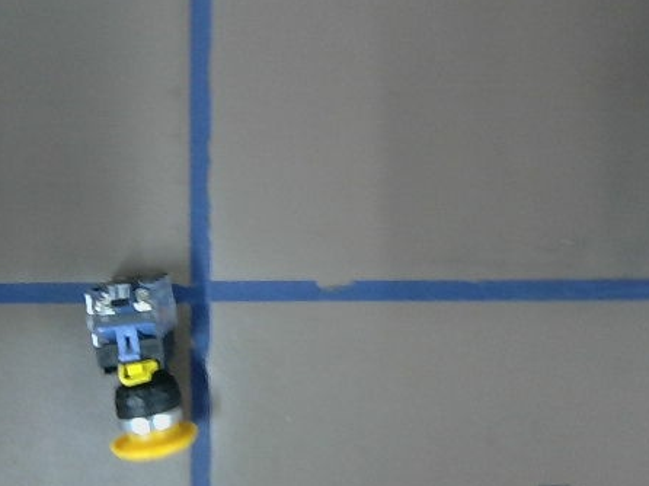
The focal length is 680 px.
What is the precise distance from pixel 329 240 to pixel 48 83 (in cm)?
14.7

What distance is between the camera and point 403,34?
1.004 feet

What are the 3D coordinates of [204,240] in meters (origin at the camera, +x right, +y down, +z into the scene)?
(-0.056, -0.001, 0.310)

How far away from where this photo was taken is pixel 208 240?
12.21 inches

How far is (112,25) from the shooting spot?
30.2 centimetres

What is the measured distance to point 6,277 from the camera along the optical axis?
309mm

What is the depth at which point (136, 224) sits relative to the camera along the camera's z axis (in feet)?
1.01

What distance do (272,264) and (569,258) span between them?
0.14m

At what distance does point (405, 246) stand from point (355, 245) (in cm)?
2.3

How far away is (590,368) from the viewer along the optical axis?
1.045ft

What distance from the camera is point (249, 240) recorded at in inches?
12.25

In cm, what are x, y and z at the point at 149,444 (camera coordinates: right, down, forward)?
(-7.6, 8.7, 28.5)

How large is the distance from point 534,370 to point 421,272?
0.227 ft

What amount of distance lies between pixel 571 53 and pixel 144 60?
0.624 feet

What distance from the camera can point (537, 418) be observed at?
1.047ft

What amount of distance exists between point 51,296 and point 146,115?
9.6 centimetres

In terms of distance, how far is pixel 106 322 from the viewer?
0.901 feet

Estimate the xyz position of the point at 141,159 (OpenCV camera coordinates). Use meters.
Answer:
(-0.084, -0.039, 0.307)
